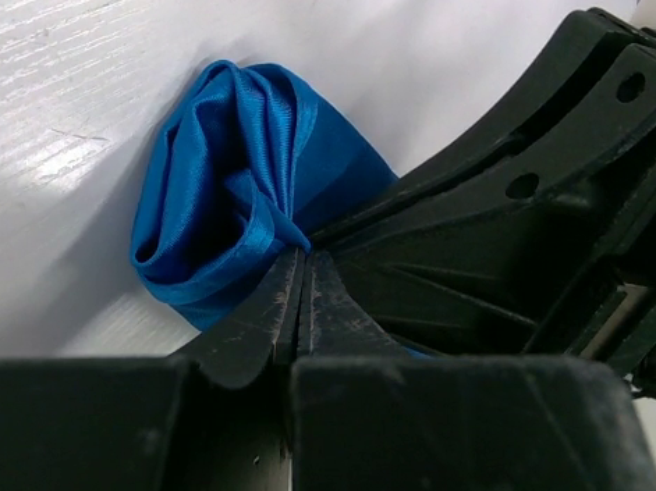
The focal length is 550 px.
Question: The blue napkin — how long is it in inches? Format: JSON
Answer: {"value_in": 2.8}

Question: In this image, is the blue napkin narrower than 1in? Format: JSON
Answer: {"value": false}

